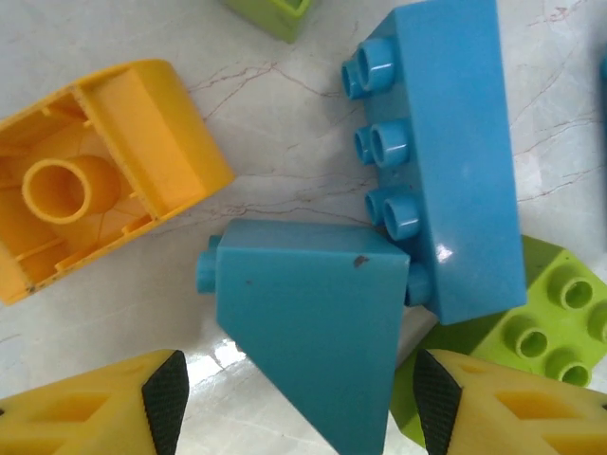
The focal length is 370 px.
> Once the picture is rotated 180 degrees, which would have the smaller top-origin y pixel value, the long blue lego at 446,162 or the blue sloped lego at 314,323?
the blue sloped lego
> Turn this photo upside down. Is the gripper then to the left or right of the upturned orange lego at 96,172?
left
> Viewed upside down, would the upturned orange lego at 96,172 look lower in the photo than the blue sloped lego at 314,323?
yes
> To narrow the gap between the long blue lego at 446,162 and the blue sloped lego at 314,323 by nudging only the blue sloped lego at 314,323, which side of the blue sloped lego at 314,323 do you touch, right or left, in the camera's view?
left
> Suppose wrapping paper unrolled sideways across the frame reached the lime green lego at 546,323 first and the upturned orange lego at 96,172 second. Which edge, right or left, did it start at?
right
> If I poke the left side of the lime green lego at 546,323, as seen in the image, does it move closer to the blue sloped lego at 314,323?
no
